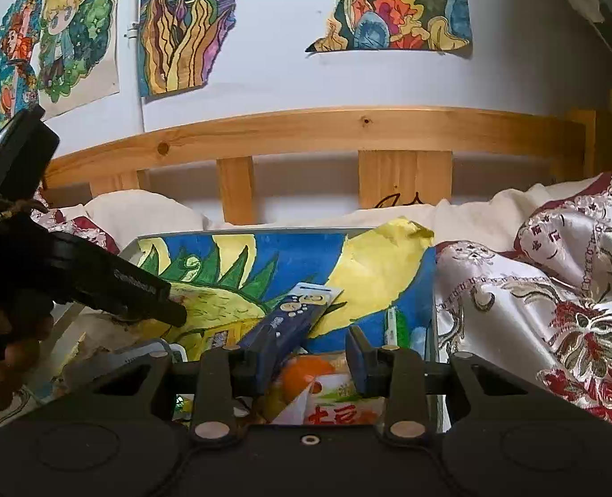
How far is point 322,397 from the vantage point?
0.146 m

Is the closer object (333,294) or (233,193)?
(333,294)

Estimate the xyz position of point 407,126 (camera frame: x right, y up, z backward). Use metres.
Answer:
(0.121, 0.146, -0.367)

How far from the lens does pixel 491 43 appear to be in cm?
35.4

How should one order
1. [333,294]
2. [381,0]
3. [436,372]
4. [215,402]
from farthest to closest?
1. [381,0]
2. [333,294]
3. [436,372]
4. [215,402]

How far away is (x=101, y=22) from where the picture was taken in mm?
427

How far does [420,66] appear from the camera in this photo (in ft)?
1.294

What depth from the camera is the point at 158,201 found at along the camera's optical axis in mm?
446

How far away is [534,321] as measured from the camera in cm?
17.6

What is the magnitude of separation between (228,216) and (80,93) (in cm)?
42.1

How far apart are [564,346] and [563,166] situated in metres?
0.318

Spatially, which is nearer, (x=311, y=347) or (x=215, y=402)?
(x=215, y=402)

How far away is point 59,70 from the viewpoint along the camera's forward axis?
0.473 m

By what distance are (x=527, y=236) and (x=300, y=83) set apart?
1.174 feet

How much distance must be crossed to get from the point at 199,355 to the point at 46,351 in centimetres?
18.1

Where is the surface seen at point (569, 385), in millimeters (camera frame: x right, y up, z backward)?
(147, -76, -131)

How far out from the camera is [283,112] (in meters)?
0.395
